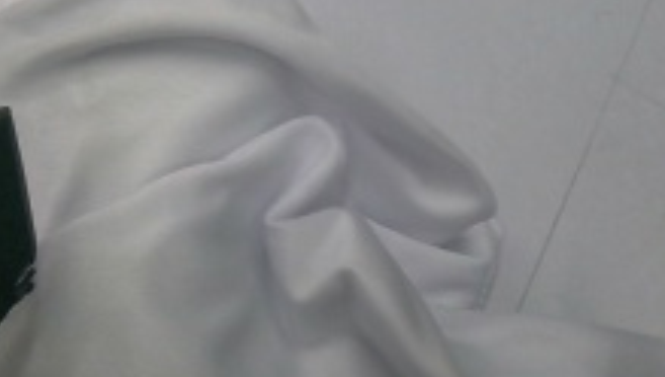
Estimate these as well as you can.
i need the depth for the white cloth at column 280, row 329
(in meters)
Around 0.107 m

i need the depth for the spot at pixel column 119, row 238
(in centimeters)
Around 9.6 cm

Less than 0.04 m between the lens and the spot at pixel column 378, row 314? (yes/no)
No

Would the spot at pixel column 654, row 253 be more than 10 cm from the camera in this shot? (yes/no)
Yes

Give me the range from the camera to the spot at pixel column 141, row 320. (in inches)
Around 3.6 in

